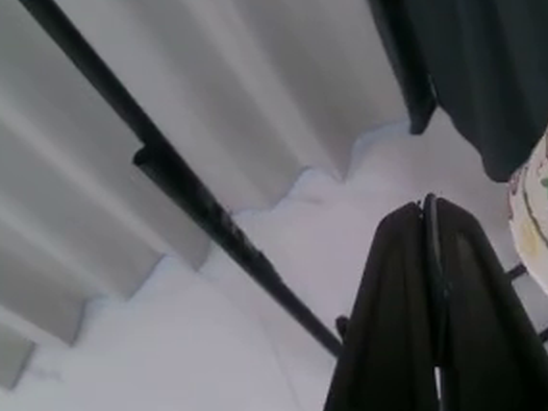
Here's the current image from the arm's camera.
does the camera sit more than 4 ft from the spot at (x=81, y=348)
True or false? True
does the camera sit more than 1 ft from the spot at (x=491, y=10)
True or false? True
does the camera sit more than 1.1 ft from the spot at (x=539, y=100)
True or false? True
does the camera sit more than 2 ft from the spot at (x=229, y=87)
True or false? True
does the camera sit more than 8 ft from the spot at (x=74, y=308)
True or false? False
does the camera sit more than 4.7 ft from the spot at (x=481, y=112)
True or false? False
